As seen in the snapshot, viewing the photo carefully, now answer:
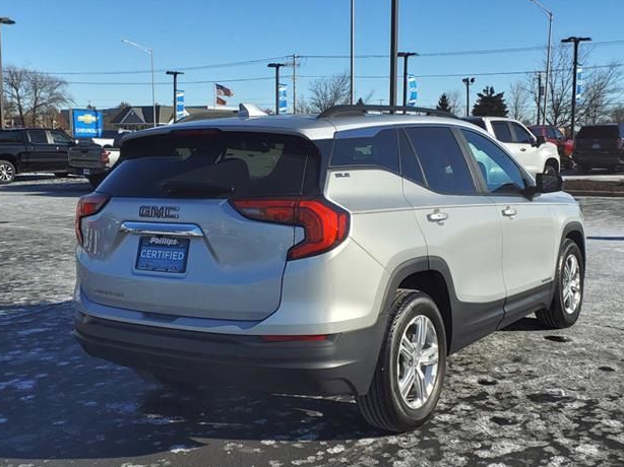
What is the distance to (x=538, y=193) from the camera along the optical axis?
5.06m

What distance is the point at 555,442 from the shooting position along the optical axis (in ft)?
11.4

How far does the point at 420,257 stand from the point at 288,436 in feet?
4.05

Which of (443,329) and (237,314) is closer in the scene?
(237,314)

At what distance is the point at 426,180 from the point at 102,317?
1989 mm

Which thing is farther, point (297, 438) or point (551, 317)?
point (551, 317)

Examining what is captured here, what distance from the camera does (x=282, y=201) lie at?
3.08 m

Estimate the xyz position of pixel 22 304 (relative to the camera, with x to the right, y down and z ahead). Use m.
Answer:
(-2.92, 0.71, 6.64)

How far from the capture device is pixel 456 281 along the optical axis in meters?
3.92

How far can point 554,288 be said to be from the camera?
5291 millimetres

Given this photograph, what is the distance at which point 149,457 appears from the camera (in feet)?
11.3

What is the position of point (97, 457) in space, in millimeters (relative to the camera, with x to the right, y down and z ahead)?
(-1128, 1176, 3451)

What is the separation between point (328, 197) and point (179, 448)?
1610mm

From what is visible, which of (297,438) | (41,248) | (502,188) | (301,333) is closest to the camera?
(301,333)

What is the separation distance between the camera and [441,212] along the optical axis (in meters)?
3.82

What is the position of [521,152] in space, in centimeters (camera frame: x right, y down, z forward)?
(506, -195, 1583)

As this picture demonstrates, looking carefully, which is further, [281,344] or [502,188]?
[502,188]

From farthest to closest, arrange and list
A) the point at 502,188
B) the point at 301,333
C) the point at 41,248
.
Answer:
the point at 41,248 > the point at 502,188 > the point at 301,333

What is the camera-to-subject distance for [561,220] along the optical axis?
536 centimetres

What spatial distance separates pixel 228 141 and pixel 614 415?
8.85 feet

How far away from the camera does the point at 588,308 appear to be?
6.27 m

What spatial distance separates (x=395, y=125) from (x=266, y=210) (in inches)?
47.1

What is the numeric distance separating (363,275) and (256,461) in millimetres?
1122
